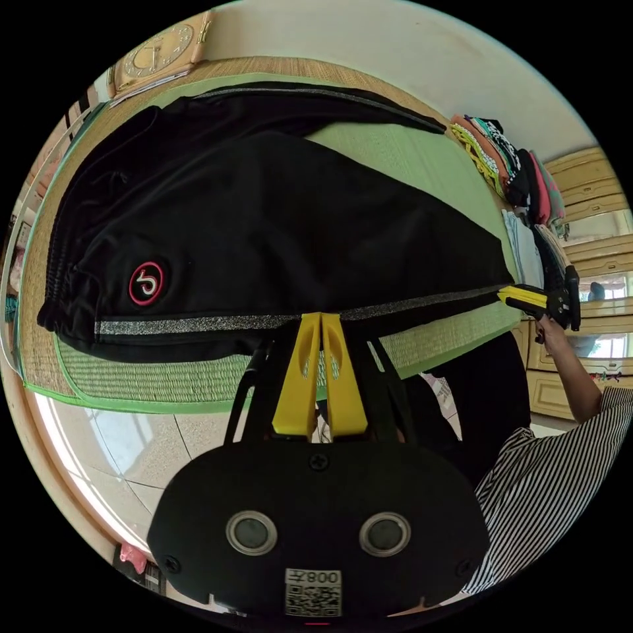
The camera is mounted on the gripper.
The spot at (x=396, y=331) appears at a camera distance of 265 mm.
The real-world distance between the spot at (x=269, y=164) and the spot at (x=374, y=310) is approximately 257 mm.
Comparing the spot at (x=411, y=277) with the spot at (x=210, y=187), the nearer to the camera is the spot at (x=210, y=187).
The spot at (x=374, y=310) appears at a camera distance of 254 mm.
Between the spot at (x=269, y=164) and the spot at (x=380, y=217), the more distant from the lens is the spot at (x=380, y=217).
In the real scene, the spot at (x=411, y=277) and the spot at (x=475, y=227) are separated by 336 mm, point to point.
